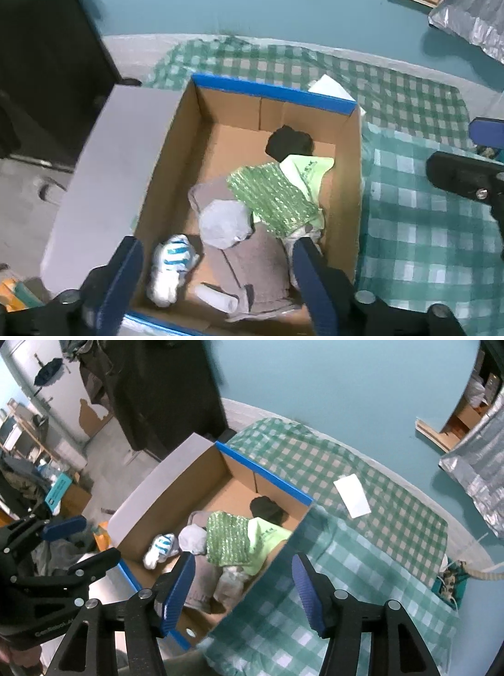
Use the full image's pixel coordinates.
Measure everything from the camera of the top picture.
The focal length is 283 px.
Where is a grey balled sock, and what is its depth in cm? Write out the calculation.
Position in the image: (224, 223)
Endpoints: (198, 226), (251, 222)
Size in the image = sqrt((251 - 198)^2 + (226 - 222)^2) = 53 px
True size ≈ 6.3 cm
Distance = focal length * true size / size in the image = 283 * 6.3 / 53 = 33.6 cm
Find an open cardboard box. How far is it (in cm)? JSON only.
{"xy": [349, 179], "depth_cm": 31.7}
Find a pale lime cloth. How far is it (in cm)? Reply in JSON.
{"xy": [310, 170], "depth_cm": 38.5}
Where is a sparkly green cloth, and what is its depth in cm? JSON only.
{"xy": [275, 200], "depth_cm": 33.0}
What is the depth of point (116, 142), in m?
0.456
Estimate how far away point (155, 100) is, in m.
0.486
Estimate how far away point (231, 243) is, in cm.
32.4
